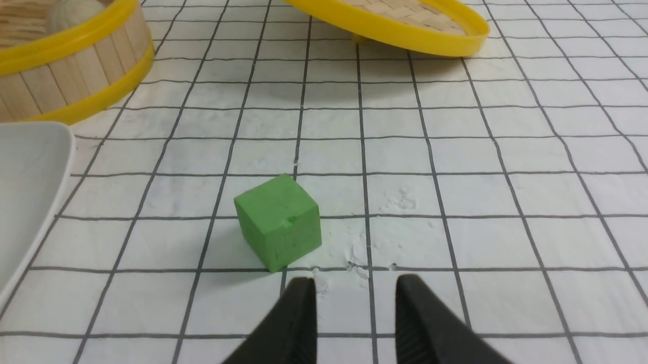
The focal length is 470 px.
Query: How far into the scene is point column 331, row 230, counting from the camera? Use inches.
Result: 11.1 in
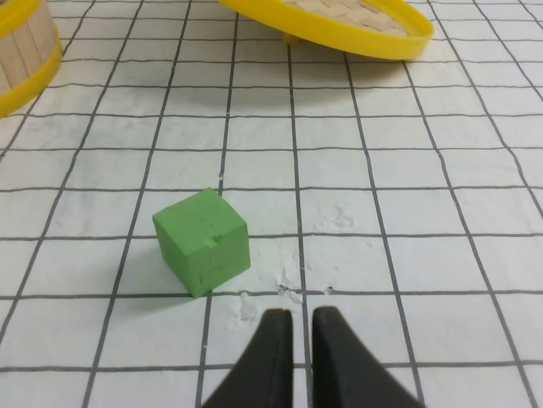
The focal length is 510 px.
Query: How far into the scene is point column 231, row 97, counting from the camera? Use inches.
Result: 15.6 in
